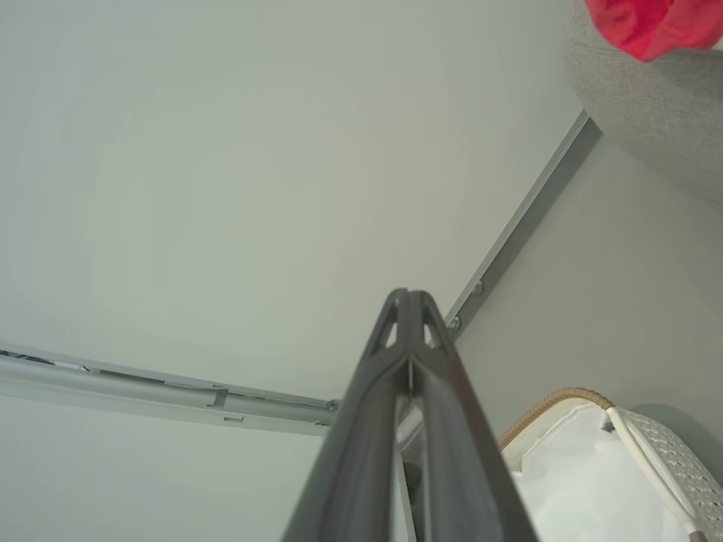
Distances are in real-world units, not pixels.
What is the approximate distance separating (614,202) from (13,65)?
35.02 inches

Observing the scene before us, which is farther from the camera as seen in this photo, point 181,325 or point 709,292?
point 181,325

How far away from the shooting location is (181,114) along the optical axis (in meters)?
0.558

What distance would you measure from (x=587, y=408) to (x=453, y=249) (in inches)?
15.66

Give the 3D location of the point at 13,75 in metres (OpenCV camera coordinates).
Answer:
(-0.463, -0.260, 0.505)

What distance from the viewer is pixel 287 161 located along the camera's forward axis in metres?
0.611

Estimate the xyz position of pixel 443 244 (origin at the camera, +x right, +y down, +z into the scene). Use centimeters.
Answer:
(16.2, -5.3, 71.5)

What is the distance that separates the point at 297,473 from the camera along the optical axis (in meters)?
0.734

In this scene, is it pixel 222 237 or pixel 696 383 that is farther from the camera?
pixel 222 237

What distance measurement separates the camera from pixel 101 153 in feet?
1.885

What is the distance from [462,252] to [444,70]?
0.333 m

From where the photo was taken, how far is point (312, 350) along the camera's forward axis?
843 millimetres

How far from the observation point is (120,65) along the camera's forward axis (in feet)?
1.694

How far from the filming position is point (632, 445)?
299 millimetres

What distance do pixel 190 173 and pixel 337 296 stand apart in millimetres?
344

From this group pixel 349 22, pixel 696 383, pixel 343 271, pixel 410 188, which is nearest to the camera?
pixel 696 383

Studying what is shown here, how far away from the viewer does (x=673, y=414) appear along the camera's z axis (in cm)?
40.2

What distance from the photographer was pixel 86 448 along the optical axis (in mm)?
635

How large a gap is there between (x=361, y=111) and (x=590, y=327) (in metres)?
0.494

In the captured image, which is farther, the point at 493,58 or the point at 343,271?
the point at 343,271

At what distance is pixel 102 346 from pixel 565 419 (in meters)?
0.837

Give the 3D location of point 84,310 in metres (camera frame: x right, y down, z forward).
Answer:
(-0.511, 0.073, 0.722)

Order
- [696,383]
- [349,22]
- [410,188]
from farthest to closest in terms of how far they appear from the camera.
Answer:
[410,188] > [349,22] > [696,383]
